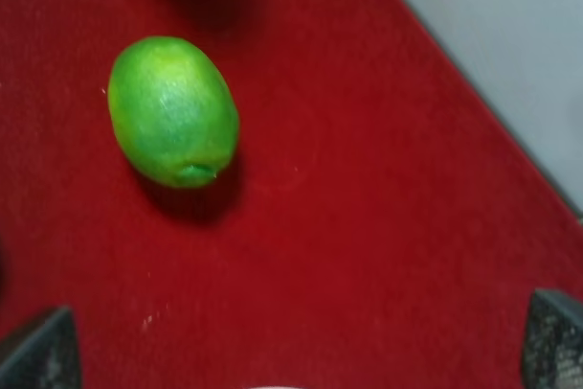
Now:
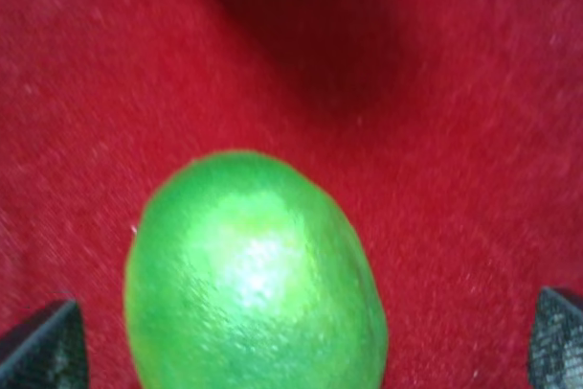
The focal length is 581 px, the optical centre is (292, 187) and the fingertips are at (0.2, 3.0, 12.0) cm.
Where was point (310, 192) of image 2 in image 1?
[196, 49]
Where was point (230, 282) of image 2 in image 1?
[161, 80]
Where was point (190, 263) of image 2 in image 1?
[142, 74]
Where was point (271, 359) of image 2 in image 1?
[182, 111]
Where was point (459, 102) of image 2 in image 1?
[281, 25]
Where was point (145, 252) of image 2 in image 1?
[118, 74]
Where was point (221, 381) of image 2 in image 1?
[160, 122]
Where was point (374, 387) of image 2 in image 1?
[232, 136]
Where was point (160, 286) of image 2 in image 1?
[128, 86]
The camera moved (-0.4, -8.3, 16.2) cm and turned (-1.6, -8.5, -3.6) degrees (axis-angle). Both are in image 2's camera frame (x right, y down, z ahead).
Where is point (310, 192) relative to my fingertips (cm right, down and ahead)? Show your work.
In image 1: (196, 49)
Lens distortion: small
Corrected for the turn = (196, 49) rotated by (1.6, 8.5, 3.6) degrees = (292, 30)
Parallax in y = 30 - 192 = -162 px
Pixels from centre = 30 - 187 = -157 px
Depth = (focal length · move down - pixels from centre · move ahead) / parallax = (581 · (-8.3) - (-157) · 16.2) / (-162) = (-4822.3 - (-2543.4)) / (-162) = -2278.9 / (-162) = 14.1 cm
Right of the camera = (x - centre x) · depth / focal length = (310 - 292) · 14.1 / 581 = 0.4 cm
Down from the camera = (y - centre y) · depth / focal length = (192 - 187) · 14.1 / 581 = 0.1 cm
From the fingertips = (right, down, depth) - fingertips = (0.4, 0.1, 14.1) - (0.2, 3.0, 12.0) = (0.2, -2.9, 2.1) cm
Between the fingers? no
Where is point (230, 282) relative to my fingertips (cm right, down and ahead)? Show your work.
In image 1: (161, 80)
Lens distortion: small
Corrected for the turn = (161, 80) rotated by (1.6, 8.5, 3.6) degrees = (256, 60)
Parallax in y = 60 - 282 = -222 px
Pixels from centre = 60 - 187 = -127 px
Depth = (focal length · move down - pixels from centre · move ahead) / parallax = (581 · (-8.3) - (-127) · 16.2) / (-222) = (-4822.3 - (-2057.4)) / (-222) = -2764.9 / (-222) = 12.5 cm
Right of the camera = (x - centre x) · depth / focal length = (230 - 292) · 12.5 / 581 = -1.3 cm
Down from the camera = (y - centre y) · depth / focal length = (282 - 187) · 12.5 / 581 = 2.0 cm
From the fingertips = (right, down, depth) - fingertips = (-1.3, 2.0, 12.5) - (0.2, 3.0, 12.0) = (-1.5, -1.0, 0.5) cm
Between the fingers? maybe
